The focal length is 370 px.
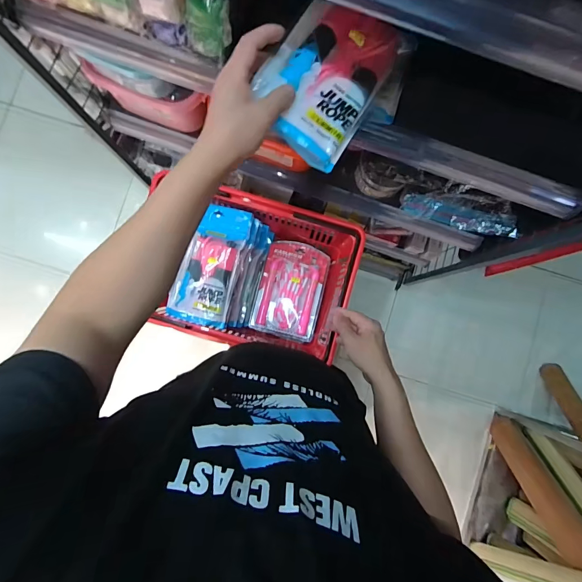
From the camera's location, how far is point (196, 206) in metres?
0.409

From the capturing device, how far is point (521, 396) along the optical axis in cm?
149.1

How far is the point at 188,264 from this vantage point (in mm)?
805

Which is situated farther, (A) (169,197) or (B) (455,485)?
(B) (455,485)

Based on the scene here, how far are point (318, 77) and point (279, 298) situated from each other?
1.707ft

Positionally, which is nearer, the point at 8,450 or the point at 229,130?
the point at 8,450

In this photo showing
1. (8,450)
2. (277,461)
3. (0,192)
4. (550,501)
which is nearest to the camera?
(8,450)

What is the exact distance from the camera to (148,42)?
526mm

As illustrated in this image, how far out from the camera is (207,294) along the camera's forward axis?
2.593ft

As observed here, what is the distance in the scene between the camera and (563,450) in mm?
1300

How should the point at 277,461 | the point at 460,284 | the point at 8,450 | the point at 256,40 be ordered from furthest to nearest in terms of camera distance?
1. the point at 460,284
2. the point at 256,40
3. the point at 277,461
4. the point at 8,450

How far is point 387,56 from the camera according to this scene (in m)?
0.460

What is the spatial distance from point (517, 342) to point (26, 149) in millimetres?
2242

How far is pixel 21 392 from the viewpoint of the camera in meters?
0.271

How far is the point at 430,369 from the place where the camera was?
148.5 cm

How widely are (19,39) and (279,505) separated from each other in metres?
0.778

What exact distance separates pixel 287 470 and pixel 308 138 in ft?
1.196

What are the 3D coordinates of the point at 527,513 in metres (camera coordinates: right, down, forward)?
(0.868, 0.817, 1.340)

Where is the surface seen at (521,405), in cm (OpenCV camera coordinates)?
(94.0, 46.7, 148.6)

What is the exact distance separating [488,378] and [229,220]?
1.258 metres

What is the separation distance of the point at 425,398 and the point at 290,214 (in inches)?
41.64

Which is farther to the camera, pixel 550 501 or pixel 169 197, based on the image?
pixel 550 501

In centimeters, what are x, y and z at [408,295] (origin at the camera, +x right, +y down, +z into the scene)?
(48.8, 1.8, 152.2)
